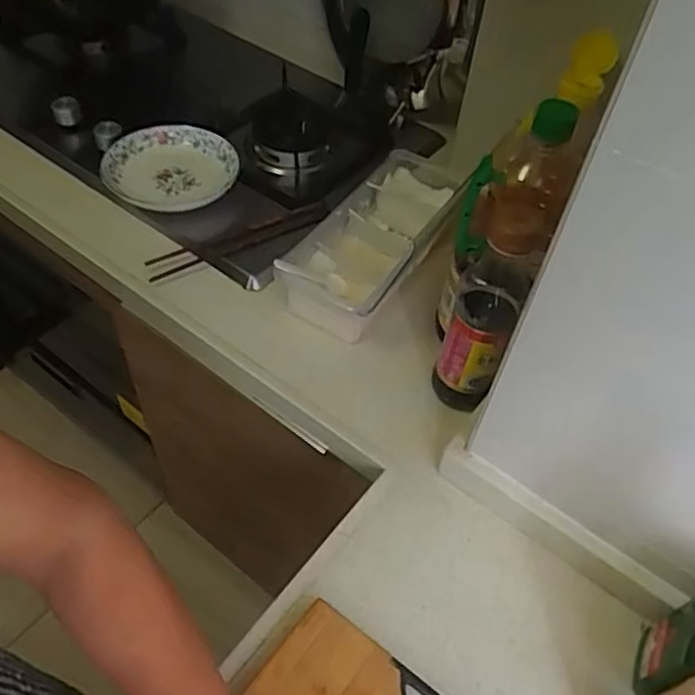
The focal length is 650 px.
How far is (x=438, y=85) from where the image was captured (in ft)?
3.45

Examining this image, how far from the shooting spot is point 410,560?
594mm

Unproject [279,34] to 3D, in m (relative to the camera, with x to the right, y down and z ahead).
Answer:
(-0.124, -0.567, 1.183)

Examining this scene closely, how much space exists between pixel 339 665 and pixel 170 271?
50.3 cm

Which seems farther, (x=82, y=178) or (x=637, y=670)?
(x=82, y=178)

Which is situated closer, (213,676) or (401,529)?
(213,676)

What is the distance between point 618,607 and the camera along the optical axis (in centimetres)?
57.4

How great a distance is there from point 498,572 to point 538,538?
49 mm

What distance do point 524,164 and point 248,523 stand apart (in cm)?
76.2

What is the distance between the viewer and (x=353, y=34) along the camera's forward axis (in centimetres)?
103.6

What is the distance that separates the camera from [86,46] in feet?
3.80

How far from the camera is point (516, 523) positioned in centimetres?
61.3

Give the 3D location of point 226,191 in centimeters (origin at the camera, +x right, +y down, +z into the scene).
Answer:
(-16.2, -21.0, 88.0)

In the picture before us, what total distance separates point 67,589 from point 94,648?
0.142 ft

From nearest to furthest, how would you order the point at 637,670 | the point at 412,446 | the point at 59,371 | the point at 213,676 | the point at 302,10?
the point at 213,676 → the point at 637,670 → the point at 412,446 → the point at 302,10 → the point at 59,371

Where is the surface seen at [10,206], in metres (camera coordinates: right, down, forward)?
(-0.464, -0.194, 0.898)

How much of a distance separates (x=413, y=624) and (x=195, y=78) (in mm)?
1108

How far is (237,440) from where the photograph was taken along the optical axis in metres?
0.92

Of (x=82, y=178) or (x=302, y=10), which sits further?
(x=302, y=10)

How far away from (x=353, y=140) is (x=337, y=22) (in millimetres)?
206

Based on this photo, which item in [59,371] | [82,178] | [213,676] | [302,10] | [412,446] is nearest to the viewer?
[213,676]

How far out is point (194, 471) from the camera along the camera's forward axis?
111.4 cm

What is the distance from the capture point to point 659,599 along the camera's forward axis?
0.55 m
